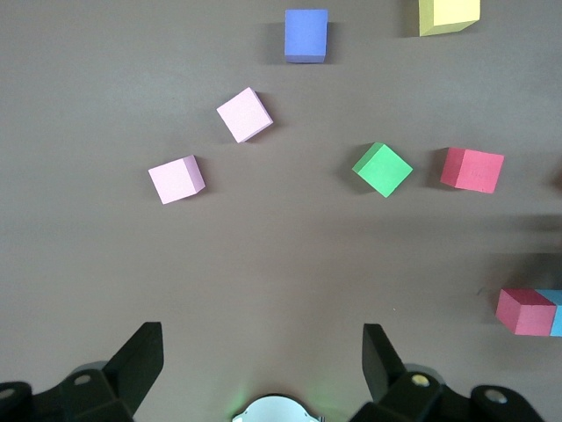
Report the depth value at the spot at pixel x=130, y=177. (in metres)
0.608
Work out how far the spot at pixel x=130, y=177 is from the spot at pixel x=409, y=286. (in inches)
21.7
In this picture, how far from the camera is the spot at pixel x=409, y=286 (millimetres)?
641
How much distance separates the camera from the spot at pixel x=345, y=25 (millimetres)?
532
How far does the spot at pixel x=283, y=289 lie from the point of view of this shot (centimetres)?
65.3
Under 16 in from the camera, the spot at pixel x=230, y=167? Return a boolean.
False
